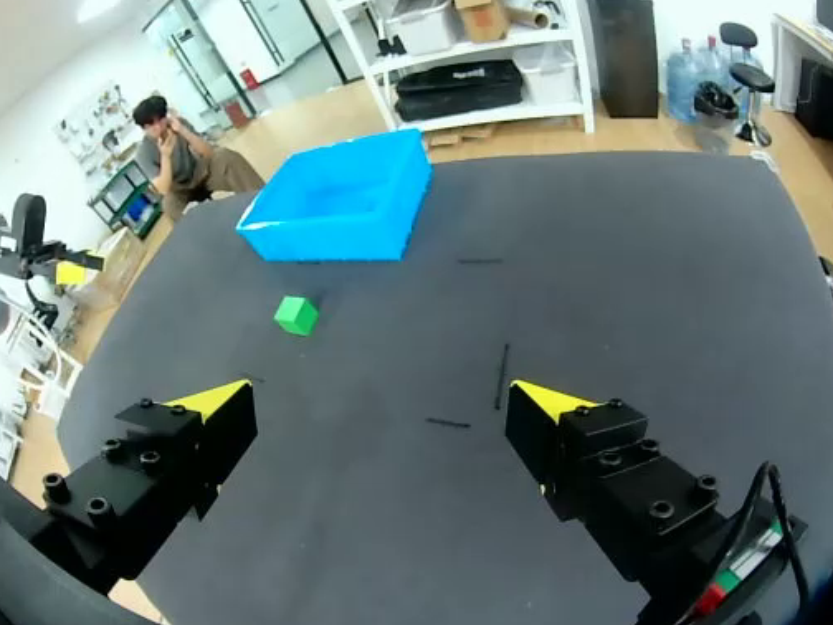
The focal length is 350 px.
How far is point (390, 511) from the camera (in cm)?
21.7
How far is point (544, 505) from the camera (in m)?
0.181
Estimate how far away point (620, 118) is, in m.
1.482
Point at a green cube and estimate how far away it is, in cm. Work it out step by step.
Location: (293, 314)
Endpoints: (278, 307), (316, 323)
Apparent span = √((316 − 278)² + (323 − 307)²) = 41 px
Real span ≈ 4.5 cm
Depth = focal length × real span ÷ apparent span = 350 × 4.5 ÷ 41 = 38.4 cm
